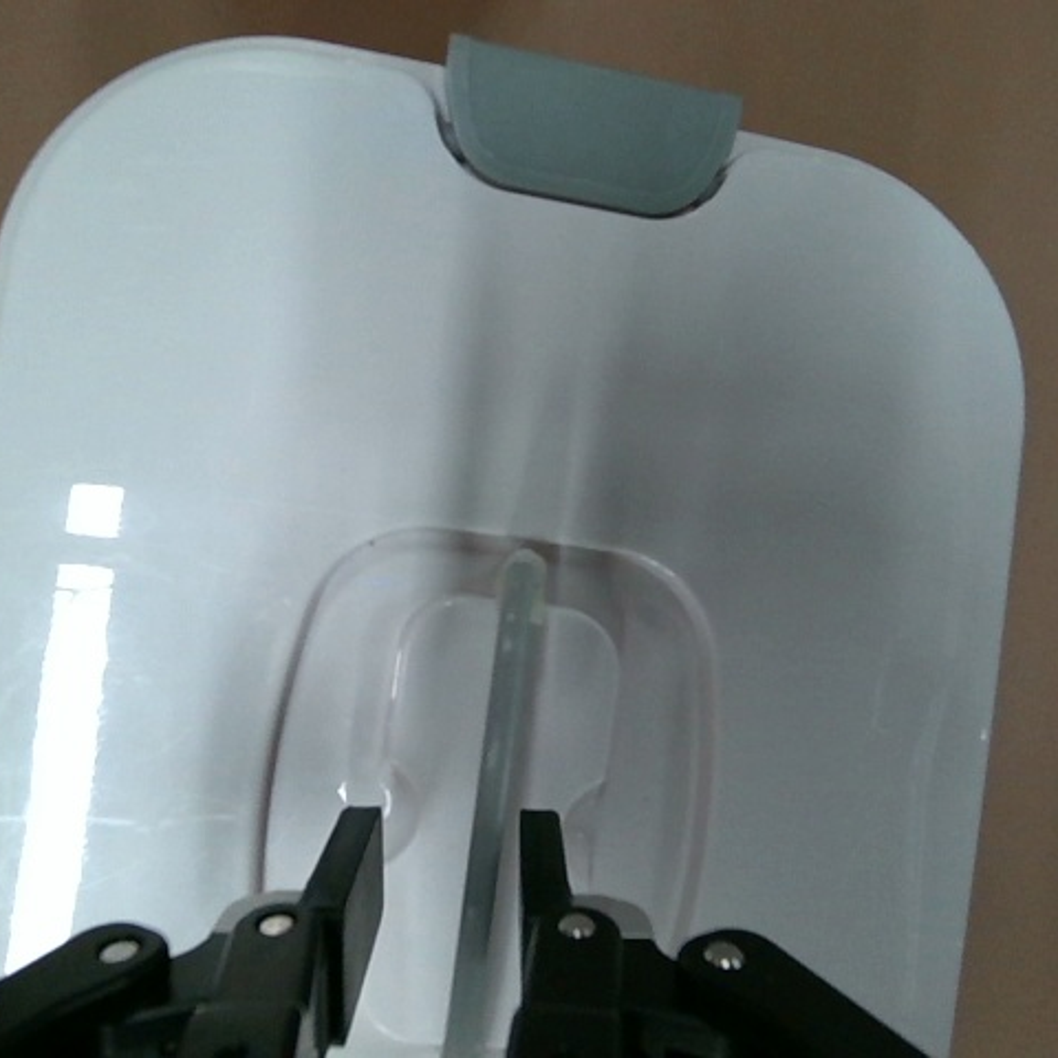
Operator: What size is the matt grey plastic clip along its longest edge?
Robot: 2.6 inches end to end.
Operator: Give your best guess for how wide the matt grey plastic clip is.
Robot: Close to 1.2 inches.
